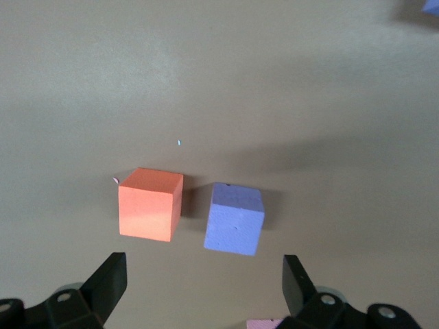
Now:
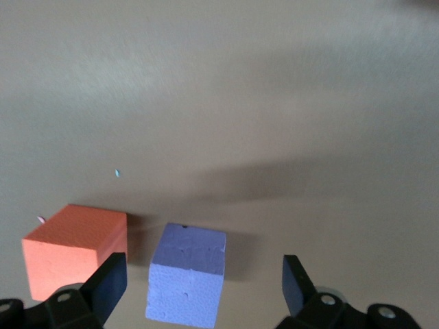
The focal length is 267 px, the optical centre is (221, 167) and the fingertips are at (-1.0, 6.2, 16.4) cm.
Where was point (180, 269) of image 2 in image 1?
[233, 207]
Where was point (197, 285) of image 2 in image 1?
[244, 220]
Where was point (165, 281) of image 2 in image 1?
[221, 217]
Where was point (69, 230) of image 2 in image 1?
[148, 182]
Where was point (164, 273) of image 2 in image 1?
[221, 211]
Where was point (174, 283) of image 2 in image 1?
[228, 219]
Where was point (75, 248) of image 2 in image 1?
[156, 192]
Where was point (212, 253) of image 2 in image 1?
[253, 200]
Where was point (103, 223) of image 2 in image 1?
[169, 179]
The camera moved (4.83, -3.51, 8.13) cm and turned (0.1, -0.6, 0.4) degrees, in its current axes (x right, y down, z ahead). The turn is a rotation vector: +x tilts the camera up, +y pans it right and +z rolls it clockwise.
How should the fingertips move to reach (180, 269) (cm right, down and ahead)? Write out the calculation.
Same point in image 1: (233, 207)
Lens distortion: small
With the camera's turn undone = (233, 207) rotated by (-0.1, 0.6, -0.4) degrees = (236, 207)
Shift in y = 207 − 269 = -62 px
Pixels from centre = 207 − 167 = 40 px
Depth = (focal length × move down − pixels from centre × move ahead) ÷ shift = (267 × (-3.51) − 40 × 8.13) ÷ (-62) = (-937.17 − 325.2) ÷ (-62) = -1262.37 ÷ (-62) = 20.4 cm
Right of the camera = (x − centre x) × depth ÷ focal length = (180 − 221) × 20.4 ÷ 267 = -3.1 cm
Down from the camera = (y − centre y) × depth ÷ focal length = (269 − 167) × 20.4 ÷ 267 = 7.8 cm
From the fingertips = (right, down, depth) − fingertips = (-3.1, 7.8, 20.4) − (-1.0, 6.2, 16.4) = (-2.1, 1.6, 4.0) cm
Would closing now pinch that exact spot? no
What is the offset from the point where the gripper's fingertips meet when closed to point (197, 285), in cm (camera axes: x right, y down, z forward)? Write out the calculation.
Same point in image 1: (244, 220)
Lens distortion: small
With the camera's turn undone = (244, 220) rotated by (-0.1, 0.6, -0.4) degrees = (247, 220)
Shift in y = 220 − 285 = -65 px
Pixels from centre = 220 − 167 = 53 px
Depth = (focal length × move down − pixels from centre × move ahead) ÷ shift = (267 × (-3.51) − 53 × 8.13) ÷ (-65) = (-937.17 − 430.89) ÷ (-65) = -1368.06 ÷ (-65) = 21.0 cm
Right of the camera = (x − centre x) × depth ÷ focal length = (197 − 221) × 21.0 ÷ 267 = -1.9 cm
Down from the camera = (y − centre y) × depth ÷ focal length = (285 − 167) × 21.0 ÷ 267 = 9.3 cm
From the fingertips = (right, down, depth) − fingertips = (-1.9, 9.3, 21.0) − (-1.0, 6.2, 16.4) = (-0.9, 3.1, 4.6) cm
Would closing now pinch that exact spot? no
